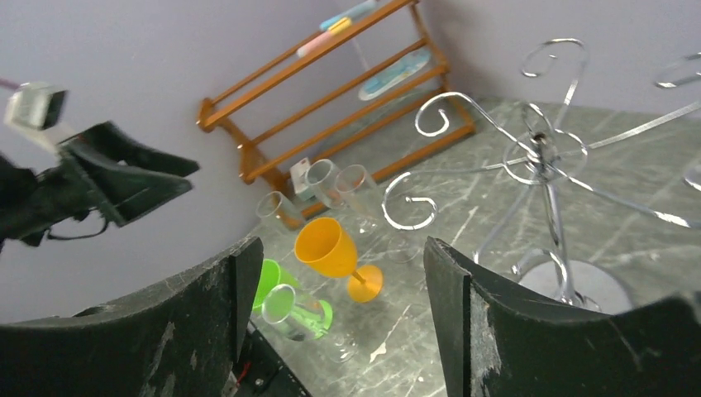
- depth reading for point (503, 172): 66.9 cm
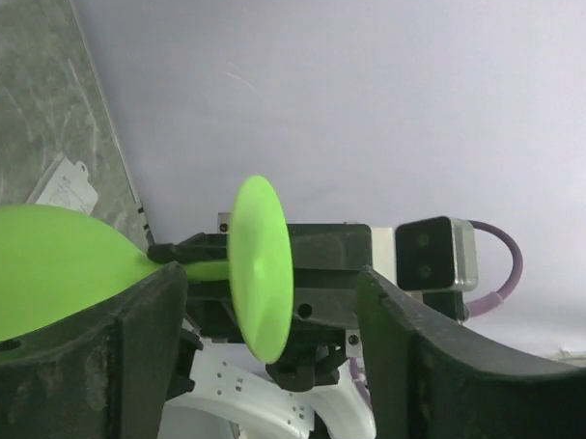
- depth reading for point (553, 243): 61.7 cm
